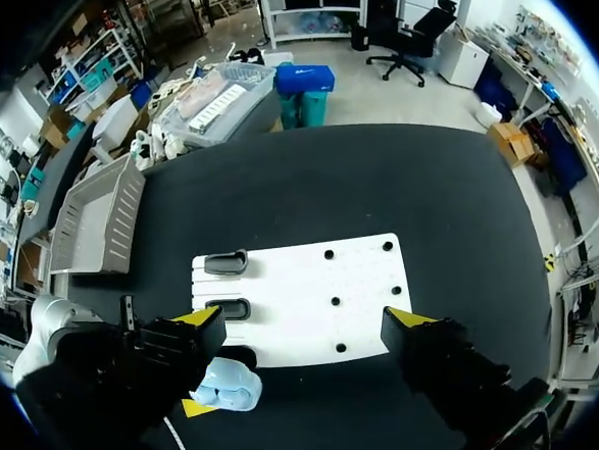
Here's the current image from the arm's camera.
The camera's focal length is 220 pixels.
what depth is point column 454, row 292 at
Answer: about 244 mm
Roughly how far is point column 465, row 173 from point column 263, row 279 in the actual scene?
Answer: about 409 mm
Based on this photo, what's the distance between point column 250, row 239 and point column 454, row 292?
Answer: about 315 mm
At what distance from the camera does point column 322, row 359 appear?
Answer: about 228 mm
